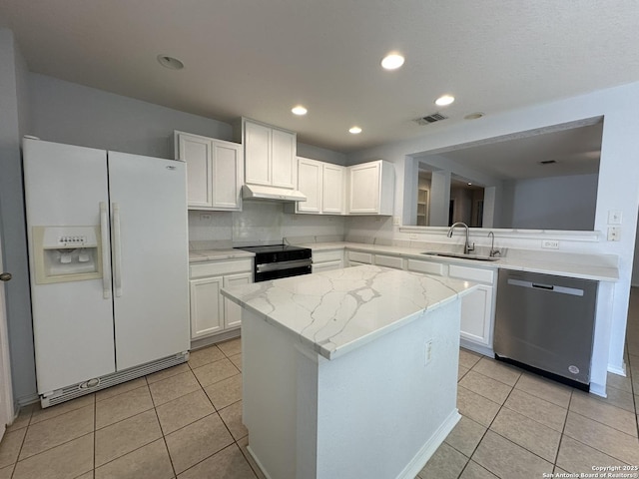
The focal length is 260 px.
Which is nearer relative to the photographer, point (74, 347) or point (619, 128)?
point (74, 347)

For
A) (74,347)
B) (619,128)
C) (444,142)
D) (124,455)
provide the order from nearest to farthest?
1. (124,455)
2. (74,347)
3. (619,128)
4. (444,142)

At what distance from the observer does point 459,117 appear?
9.21ft

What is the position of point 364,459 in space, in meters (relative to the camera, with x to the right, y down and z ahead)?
(0.19, 0.90, 1.07)

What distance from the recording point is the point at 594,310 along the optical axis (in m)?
1.88

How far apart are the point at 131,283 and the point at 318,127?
8.27 feet

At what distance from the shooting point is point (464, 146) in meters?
3.12

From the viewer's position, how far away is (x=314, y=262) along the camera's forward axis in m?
3.40

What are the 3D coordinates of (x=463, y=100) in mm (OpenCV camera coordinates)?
(1329, -1283, 2414)

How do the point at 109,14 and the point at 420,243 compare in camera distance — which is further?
the point at 420,243

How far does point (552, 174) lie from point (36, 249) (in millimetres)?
7844

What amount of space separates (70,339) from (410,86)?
10.4 feet

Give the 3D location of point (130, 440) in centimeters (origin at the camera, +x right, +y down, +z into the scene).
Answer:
(-109, 116, 152)

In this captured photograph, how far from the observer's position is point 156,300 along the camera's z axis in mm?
2123

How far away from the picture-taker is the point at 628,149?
211 cm

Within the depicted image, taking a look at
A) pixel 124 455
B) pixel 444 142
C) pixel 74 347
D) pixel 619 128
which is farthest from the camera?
pixel 444 142

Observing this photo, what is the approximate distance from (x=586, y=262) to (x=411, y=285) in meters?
1.96

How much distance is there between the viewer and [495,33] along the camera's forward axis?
60.8 inches

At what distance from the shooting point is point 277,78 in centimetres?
210

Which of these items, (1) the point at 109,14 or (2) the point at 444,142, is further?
(2) the point at 444,142

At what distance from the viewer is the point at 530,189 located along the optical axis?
6.18 m

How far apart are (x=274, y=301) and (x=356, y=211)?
2942 millimetres

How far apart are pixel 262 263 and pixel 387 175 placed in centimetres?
218
